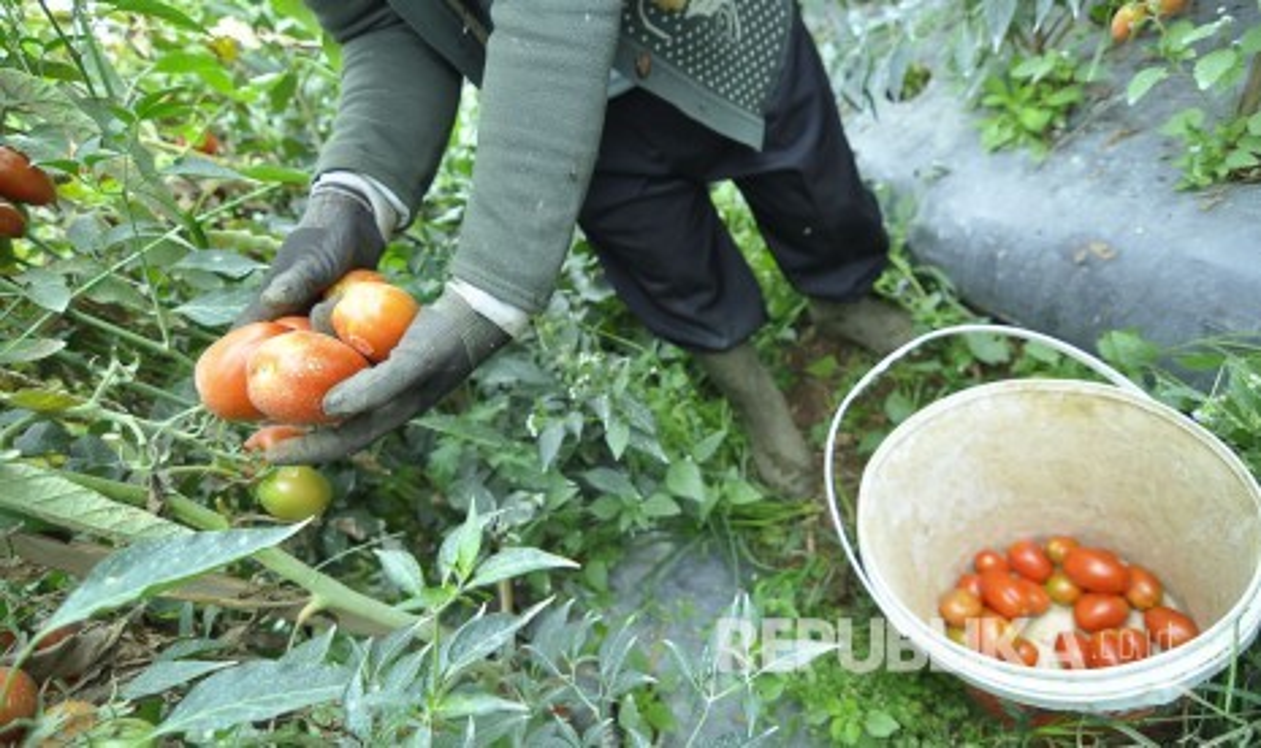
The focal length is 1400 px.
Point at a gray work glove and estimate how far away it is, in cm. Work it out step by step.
Pixel: (399, 380)
Edge pixels: (272, 462), (484, 318)
Size in the image = √((484 - 272)² + (462 - 318)²) = 256 px
Real size ≈ 18.2 cm
Distance = focal length × real size / size in the image = 1400 × 18.2 / 256 = 99.5 cm
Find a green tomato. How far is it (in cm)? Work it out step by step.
Pixel: (294, 491)
Edge pixels: (256, 494), (332, 491)
Size in the image = √((332 - 256)² + (494 - 491)²) = 76 px
Real size ≈ 5.7 cm
Distance = focal length × real size / size in the image = 1400 × 5.7 / 76 = 105.0 cm
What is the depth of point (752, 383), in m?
1.391
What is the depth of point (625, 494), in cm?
126.2
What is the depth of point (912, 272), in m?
1.515
